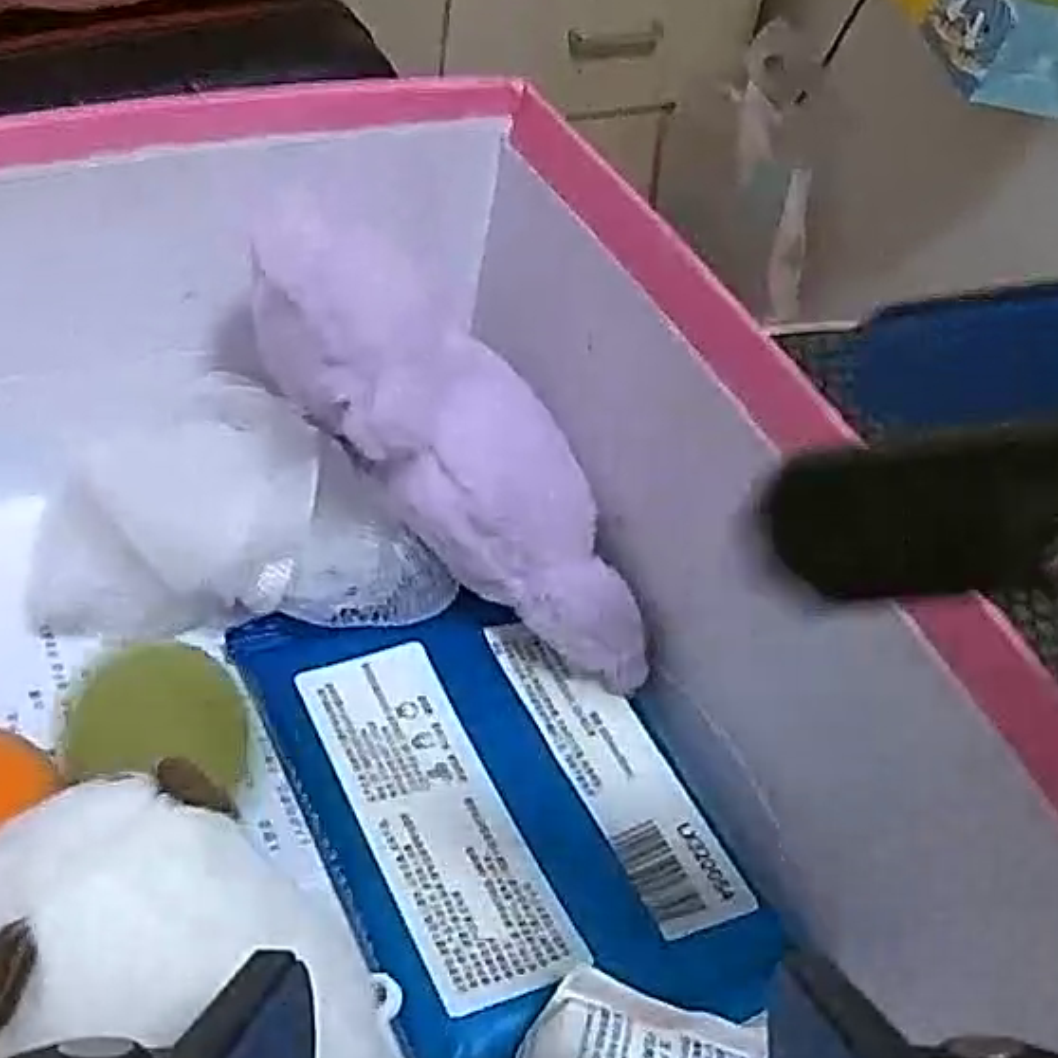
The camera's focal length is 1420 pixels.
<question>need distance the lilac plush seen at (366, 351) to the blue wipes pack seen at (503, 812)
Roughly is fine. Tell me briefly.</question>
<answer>Roughly 10 cm in a straight line.</answer>
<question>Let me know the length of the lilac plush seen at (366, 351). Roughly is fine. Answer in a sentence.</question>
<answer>I'd put the lilac plush seen at (366, 351) at 12 cm.</answer>
